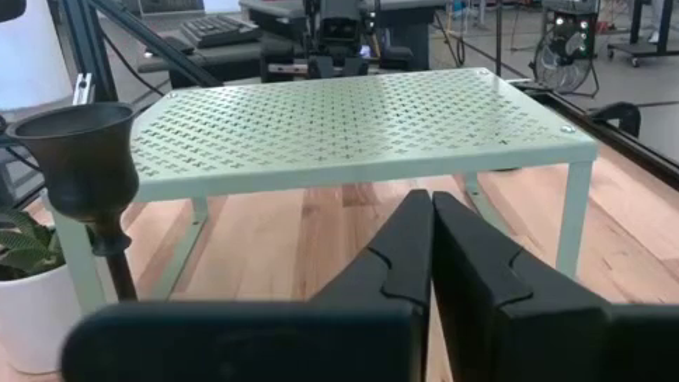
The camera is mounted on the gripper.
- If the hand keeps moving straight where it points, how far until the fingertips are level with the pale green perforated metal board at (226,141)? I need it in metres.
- ~0.185 m
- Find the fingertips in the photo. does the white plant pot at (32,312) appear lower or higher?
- Lower
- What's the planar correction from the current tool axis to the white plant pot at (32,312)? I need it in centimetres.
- 23.4 cm left; 14.9 cm down
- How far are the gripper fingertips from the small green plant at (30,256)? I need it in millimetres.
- ~309 mm
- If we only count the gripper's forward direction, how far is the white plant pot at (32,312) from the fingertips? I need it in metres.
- ~0.128 m
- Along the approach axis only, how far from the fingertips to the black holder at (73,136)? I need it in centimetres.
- ~2.3 cm
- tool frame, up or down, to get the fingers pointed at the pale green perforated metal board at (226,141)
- Down
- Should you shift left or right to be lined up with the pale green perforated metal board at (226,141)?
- Left
